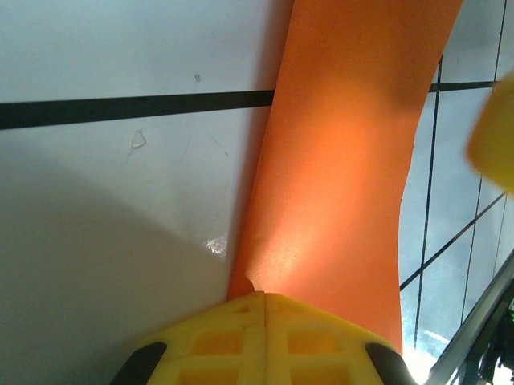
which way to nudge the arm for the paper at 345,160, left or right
right
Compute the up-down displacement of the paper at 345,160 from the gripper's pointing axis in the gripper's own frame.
up 3.5 cm
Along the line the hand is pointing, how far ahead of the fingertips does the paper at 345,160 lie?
approx. 3.2 cm
